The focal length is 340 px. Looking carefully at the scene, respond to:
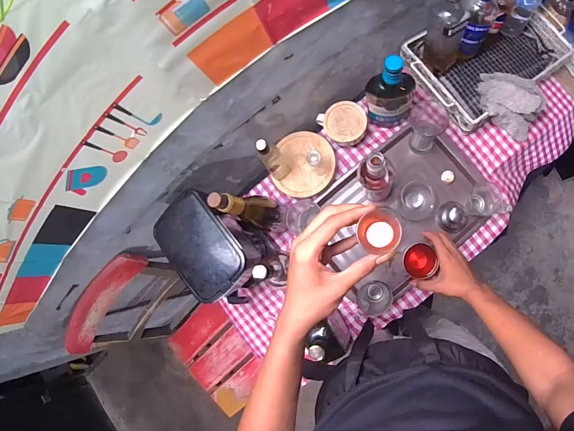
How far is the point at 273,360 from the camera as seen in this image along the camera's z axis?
1.272ft

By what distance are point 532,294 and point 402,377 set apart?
1.38m

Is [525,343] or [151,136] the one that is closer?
[525,343]

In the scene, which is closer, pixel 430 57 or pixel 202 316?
pixel 430 57

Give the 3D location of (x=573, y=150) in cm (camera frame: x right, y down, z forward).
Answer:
(127.7, -30.5, 110.8)

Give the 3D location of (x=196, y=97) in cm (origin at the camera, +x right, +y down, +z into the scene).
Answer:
(-15.0, -17.9, 50.0)

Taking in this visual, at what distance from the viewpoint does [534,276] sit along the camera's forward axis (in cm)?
127.3

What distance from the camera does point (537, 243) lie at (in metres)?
1.29

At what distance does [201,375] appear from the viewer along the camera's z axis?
3.813ft

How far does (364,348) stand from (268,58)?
0.50 meters

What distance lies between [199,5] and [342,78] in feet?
1.51

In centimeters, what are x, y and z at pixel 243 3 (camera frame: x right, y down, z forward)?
(-7.5, -27.1, 38.0)

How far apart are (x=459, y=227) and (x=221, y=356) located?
91.9cm

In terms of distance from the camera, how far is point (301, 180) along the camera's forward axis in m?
0.80

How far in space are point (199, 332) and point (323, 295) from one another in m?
0.95

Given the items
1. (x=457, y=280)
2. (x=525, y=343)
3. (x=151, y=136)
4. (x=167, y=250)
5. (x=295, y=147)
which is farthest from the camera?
(x=295, y=147)

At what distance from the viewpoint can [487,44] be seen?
27.25 inches

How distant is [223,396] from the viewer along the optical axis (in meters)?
1.14

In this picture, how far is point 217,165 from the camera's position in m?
0.75

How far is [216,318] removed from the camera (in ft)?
3.78

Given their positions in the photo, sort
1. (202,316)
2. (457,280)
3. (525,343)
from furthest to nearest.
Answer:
(202,316)
(457,280)
(525,343)

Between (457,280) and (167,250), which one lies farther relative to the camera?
(167,250)

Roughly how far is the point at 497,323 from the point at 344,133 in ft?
1.72
